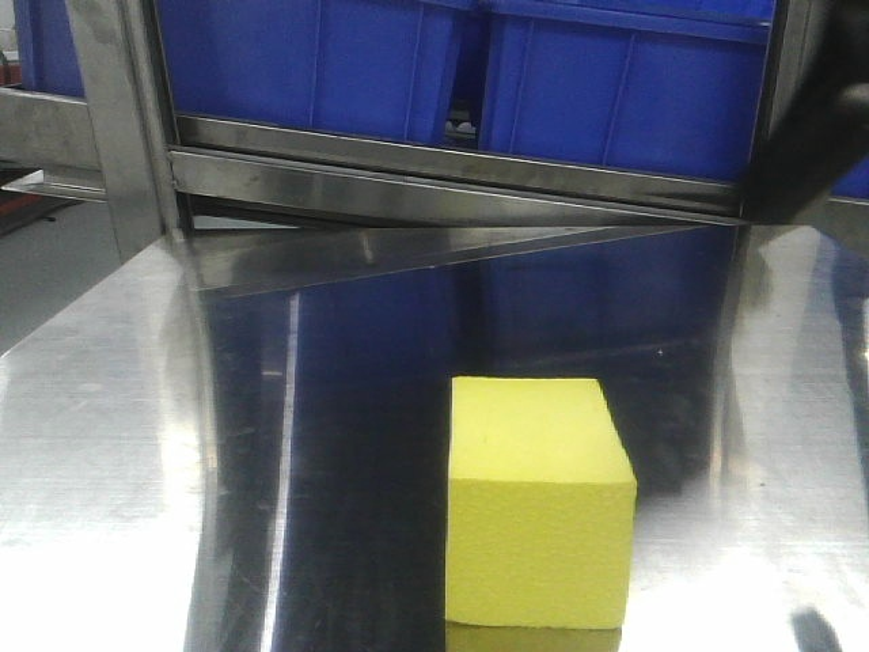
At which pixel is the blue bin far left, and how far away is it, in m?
(50, 57), 0.708 m
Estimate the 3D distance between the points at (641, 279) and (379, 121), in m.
0.339
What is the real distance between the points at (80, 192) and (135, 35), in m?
0.204
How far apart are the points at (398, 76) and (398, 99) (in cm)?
2.3
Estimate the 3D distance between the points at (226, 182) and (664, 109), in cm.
45.0
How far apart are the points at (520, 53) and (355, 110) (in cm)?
18.0
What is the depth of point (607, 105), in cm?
69.4
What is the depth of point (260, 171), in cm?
64.9
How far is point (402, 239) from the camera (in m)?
0.675
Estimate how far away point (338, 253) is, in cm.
68.0
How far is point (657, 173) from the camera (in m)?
0.712
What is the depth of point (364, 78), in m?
0.692
